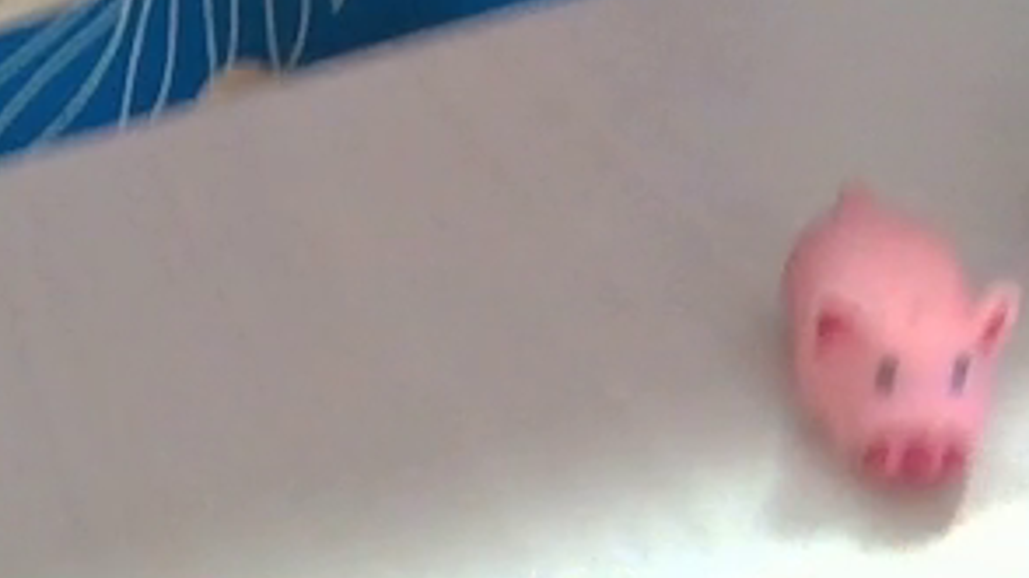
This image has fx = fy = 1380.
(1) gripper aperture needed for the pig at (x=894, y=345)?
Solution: 3.6 cm
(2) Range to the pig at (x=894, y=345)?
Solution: 21.0 cm
